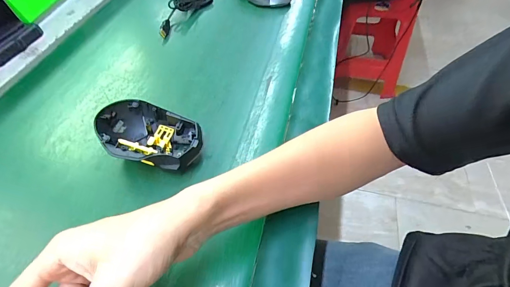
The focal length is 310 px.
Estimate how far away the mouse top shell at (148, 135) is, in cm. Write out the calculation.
Opposite edges: (94, 120), (202, 147)
Real size ≈ 12.7 cm
Apparent size = √((202 − 94)² + (147 − 120)²) = 111 px
Distance from the camera = focal length × real size / apparent size = 310 × 12.7 / 111 = 35.5 cm
